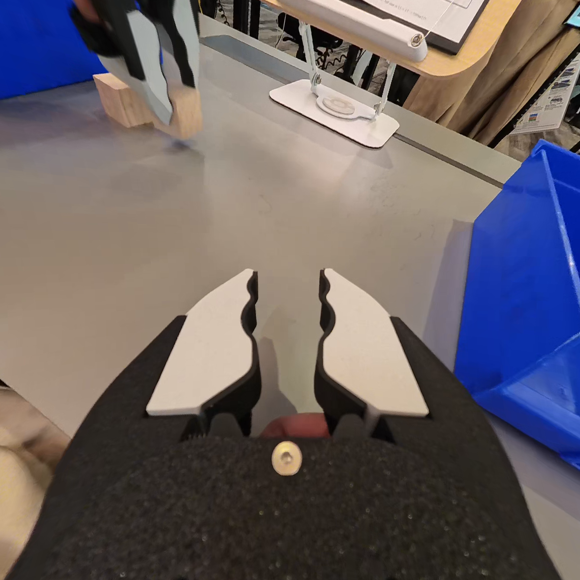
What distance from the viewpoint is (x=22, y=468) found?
164mm

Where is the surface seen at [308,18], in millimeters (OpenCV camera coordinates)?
(24, -358, 320)

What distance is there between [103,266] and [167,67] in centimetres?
43.0

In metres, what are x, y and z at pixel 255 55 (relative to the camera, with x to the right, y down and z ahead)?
(-0.077, -0.525, 0.545)

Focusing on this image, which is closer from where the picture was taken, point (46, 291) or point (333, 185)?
point (46, 291)

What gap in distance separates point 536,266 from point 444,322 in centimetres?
8.2

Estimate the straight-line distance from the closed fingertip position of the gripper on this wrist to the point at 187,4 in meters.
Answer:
0.273

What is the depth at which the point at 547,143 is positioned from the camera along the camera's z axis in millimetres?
263

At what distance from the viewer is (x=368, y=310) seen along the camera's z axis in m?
0.096

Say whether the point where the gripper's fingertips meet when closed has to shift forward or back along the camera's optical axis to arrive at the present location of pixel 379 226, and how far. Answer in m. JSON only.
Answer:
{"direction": "forward", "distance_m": 0.150}

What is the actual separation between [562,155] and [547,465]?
0.308 metres

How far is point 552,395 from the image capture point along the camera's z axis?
20.6 cm

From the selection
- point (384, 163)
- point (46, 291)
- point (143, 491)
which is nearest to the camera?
point (143, 491)

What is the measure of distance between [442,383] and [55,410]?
0.629ft

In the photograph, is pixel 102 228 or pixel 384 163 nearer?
pixel 102 228

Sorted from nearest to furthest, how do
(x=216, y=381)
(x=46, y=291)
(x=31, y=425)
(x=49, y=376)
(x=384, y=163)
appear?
(x=216, y=381) → (x=49, y=376) → (x=46, y=291) → (x=31, y=425) → (x=384, y=163)

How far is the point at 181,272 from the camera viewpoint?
0.202 meters

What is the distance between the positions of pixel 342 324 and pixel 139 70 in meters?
0.270

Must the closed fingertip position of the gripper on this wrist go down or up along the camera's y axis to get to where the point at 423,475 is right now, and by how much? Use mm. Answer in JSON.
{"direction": "down", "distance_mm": 45}

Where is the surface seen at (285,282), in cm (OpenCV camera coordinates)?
(-0.4, -0.6, 21.8)

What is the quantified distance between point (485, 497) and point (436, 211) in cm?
36.6

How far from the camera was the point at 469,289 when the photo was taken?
0.249 metres

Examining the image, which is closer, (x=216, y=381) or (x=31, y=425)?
(x=216, y=381)

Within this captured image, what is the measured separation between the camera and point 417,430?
0.189ft

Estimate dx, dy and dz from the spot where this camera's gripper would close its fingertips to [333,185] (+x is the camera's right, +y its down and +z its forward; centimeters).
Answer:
(5.9, -12.8, 17.8)

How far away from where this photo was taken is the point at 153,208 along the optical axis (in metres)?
0.234

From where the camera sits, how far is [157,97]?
0.230 metres
